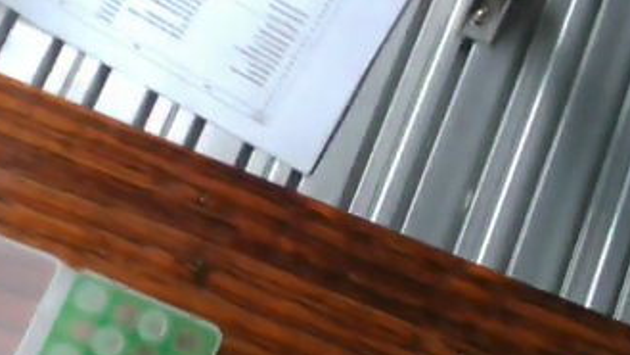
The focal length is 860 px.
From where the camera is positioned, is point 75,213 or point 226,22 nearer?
point 75,213

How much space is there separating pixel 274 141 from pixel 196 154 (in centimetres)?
5.8

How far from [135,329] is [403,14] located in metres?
0.334

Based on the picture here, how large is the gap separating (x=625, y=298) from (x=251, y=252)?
0.266 meters

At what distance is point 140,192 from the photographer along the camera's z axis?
60.8cm

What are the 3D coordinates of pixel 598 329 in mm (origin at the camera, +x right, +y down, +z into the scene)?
(197, 106, 618)

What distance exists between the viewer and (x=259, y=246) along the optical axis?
607 mm

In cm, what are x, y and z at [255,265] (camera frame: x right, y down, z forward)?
(-4.2, 6.2, 60.4)

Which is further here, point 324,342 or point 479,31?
point 479,31

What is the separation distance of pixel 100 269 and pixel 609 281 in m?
0.360

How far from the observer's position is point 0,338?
20.84 inches

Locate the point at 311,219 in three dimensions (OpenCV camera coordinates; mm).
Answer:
(-3, 30, 616)

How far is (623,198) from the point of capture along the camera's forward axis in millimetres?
645

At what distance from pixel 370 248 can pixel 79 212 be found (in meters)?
0.208

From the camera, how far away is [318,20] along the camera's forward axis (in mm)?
652

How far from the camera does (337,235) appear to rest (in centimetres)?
61.5

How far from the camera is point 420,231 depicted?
24.54 inches

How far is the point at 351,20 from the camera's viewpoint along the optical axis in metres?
0.654

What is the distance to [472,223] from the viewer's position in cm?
62.9

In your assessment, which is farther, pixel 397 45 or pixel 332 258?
pixel 397 45

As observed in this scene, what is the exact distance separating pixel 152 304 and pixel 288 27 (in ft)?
0.887
